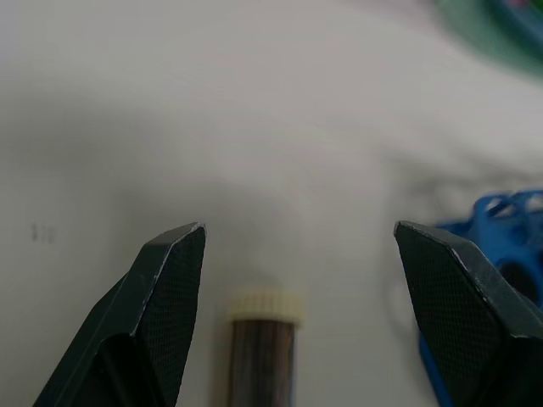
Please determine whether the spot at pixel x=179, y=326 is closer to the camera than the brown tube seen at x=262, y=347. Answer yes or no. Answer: Yes.
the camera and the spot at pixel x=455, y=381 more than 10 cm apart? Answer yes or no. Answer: No.
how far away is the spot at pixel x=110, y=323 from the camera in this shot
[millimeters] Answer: 60 mm.
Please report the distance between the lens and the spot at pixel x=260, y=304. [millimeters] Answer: 146 mm.
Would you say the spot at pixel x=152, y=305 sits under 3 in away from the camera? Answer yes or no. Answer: Yes.
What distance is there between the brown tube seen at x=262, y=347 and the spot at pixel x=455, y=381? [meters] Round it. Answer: 0.08 m.
